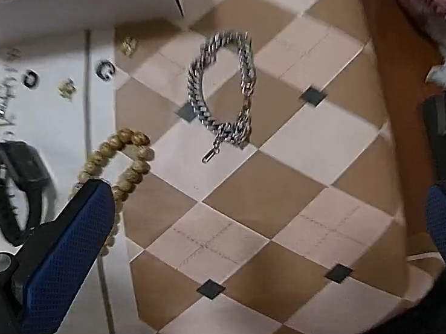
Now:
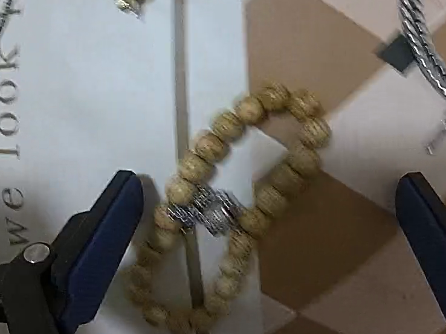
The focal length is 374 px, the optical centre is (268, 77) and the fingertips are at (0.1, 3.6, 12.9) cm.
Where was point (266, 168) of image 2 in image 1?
[124, 170]
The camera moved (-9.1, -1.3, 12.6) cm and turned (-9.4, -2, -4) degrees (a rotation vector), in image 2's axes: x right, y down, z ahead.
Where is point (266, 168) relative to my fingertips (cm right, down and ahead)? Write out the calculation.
Match in image 1: (124, 170)
Lens distortion: too large to triangulate
Estimated depth ≈ 12.0 cm
Right of the camera = (x − centre x) × depth / focal length = (266 − 268) × 12.0 / 374 = -0.1 cm
Down from the camera = (y − centre y) × depth / focal length = (168 − 77) × 12.0 / 374 = 2.9 cm
From the fingertips = (right, down, depth) − fingertips = (-0.1, 2.9, 12.0) − (0.1, 3.6, 12.9) = (-0.2, -0.7, -0.9) cm
Between the fingers? yes
